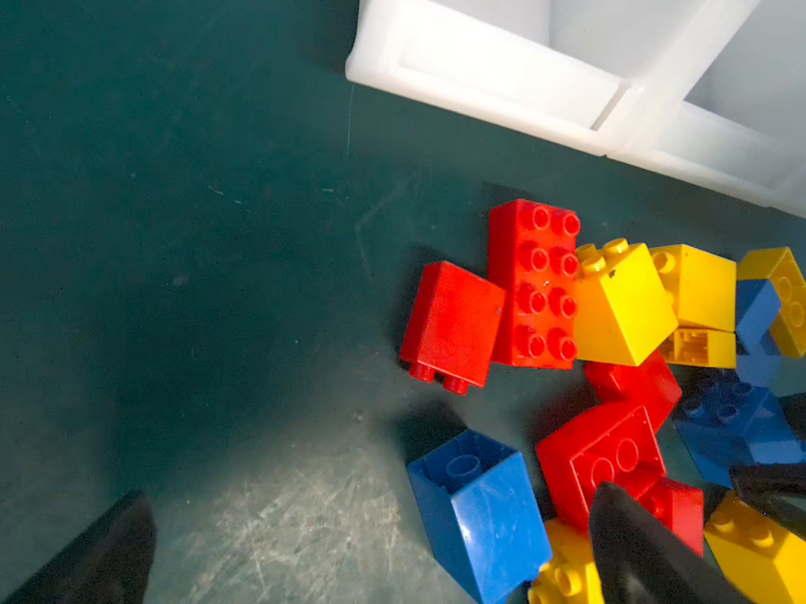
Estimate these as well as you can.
1. Suppose we store range-from-camera for the yellow lego @ (767, 265) and the blue lego @ (473, 484). Which gets the maximum of the two ranges, the blue lego @ (473, 484) or the yellow lego @ (767, 265)?
(1) the yellow lego
(2) the blue lego
(1)
2. To slide the yellow lego @ (767, 265) away from the blue lego @ (473, 484), which way should I push it, left or right, from the camera's view?
(1) right
(2) left
(1)
3. After turning the image 90 degrees clockwise, is the yellow brick @ (624, 319) above or below the blue lego @ (473, 484)?
(1) above
(2) below
(2)
